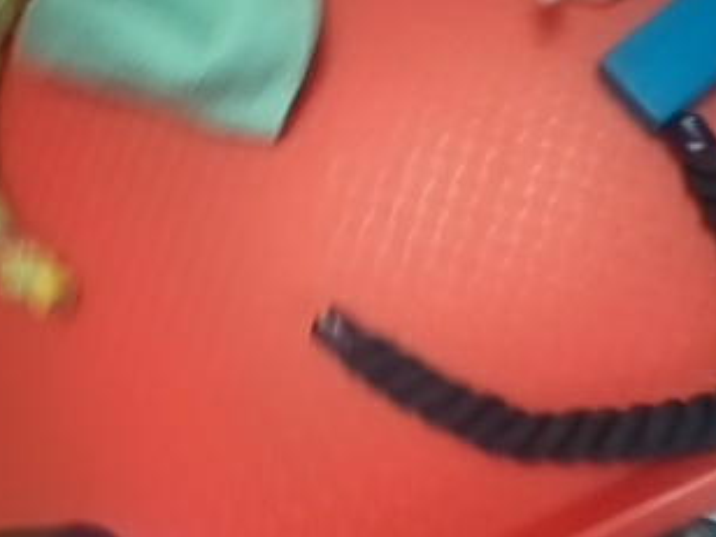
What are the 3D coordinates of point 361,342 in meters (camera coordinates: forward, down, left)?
(0.254, 0.024, -0.001)

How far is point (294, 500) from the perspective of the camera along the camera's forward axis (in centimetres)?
26.3

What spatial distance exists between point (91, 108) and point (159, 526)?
0.511ft

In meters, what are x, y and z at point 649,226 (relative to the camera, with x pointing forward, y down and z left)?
(0.245, -0.014, -0.095)

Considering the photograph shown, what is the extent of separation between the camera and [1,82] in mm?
310

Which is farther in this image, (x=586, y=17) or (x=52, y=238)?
(x=52, y=238)

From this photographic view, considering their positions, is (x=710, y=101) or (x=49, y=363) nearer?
(x=710, y=101)

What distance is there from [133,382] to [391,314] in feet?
0.319

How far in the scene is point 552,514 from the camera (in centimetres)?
24.1

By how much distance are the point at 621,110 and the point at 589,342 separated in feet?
0.259

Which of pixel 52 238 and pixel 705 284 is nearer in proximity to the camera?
pixel 705 284

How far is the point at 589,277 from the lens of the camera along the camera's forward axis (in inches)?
9.76

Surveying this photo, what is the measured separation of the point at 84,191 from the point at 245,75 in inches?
3.26

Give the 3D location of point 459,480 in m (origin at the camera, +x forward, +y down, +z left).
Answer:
(0.251, 0.070, -0.033)

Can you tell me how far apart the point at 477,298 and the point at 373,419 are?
5.4 centimetres

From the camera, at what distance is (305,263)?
272mm

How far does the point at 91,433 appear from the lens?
28.4 cm

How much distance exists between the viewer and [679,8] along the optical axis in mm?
237

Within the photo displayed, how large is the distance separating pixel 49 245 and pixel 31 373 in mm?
48

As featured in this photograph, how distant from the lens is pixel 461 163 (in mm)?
263

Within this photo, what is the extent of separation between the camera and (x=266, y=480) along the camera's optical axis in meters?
0.267
